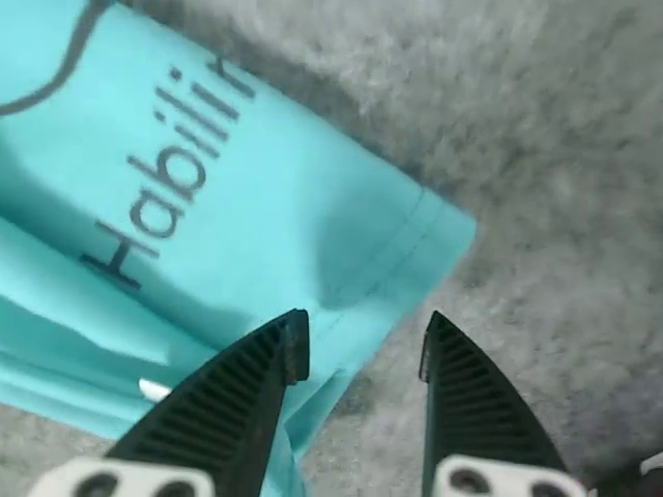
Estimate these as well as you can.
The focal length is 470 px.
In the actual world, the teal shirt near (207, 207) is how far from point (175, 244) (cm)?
1.7 cm
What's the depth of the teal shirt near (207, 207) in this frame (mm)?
139 mm
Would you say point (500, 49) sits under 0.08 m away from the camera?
No
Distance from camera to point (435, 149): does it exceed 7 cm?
Yes
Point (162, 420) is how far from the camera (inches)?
3.4 in
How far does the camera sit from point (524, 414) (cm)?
8.9 cm
